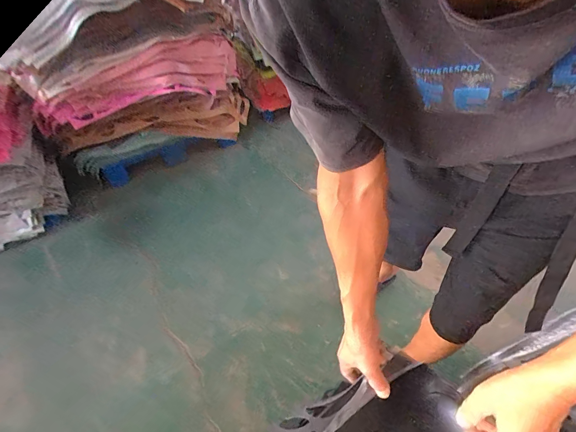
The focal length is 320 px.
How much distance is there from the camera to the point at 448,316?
698mm

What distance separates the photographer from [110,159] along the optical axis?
1735 mm

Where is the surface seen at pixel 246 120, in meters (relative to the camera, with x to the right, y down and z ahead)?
(-0.257, -0.597, 2.000)

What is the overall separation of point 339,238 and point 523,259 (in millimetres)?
363

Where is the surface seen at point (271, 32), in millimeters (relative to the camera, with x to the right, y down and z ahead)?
(-13, -142, 247)

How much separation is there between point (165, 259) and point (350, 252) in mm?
1334

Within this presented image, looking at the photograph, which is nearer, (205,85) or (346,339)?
(346,339)

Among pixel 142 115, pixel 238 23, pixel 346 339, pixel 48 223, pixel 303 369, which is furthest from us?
pixel 238 23

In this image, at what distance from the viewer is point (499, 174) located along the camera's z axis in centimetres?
48.9

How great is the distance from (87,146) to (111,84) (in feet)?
1.970

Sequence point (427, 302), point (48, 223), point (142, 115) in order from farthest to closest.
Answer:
1. point (48, 223)
2. point (142, 115)
3. point (427, 302)

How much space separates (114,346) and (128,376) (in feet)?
0.463

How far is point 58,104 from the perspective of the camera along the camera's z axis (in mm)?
1451

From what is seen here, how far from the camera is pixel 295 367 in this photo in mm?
1089

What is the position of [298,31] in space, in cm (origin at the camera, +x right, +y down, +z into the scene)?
(0.8, -13.5, 23.4)

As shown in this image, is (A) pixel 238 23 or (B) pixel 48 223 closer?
(B) pixel 48 223

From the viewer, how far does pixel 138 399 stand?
132.4 cm

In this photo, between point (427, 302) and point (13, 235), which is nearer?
point (427, 302)

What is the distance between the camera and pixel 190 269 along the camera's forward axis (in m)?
1.607

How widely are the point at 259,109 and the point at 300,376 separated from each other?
159.5 cm

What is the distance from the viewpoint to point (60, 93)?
130.3 centimetres

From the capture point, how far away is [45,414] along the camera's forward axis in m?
1.228

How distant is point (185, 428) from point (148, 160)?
1.393 m
